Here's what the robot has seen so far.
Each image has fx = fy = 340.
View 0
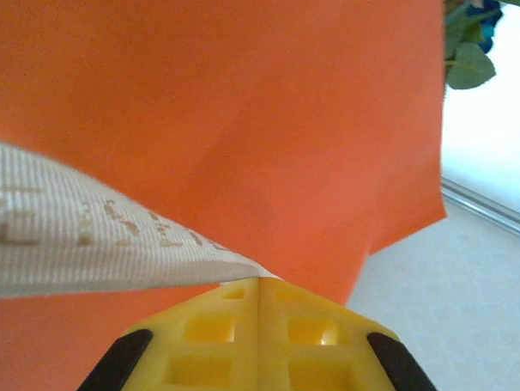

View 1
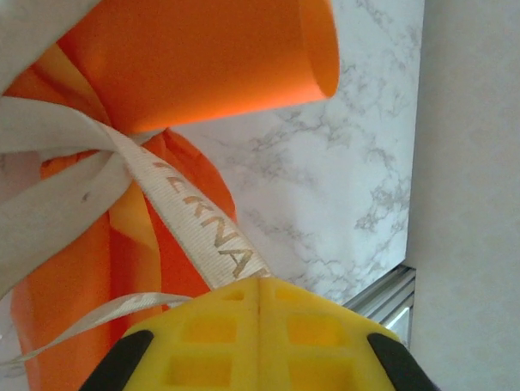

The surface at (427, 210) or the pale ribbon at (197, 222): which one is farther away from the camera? The surface at (427, 210).
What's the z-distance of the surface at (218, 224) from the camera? 4 inches.
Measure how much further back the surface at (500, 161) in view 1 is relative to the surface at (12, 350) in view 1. 13 inches.
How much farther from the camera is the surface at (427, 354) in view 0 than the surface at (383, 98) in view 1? 8 inches.
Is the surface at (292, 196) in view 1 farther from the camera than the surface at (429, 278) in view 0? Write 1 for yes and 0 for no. 0
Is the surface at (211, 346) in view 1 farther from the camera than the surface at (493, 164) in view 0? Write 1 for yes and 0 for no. 0
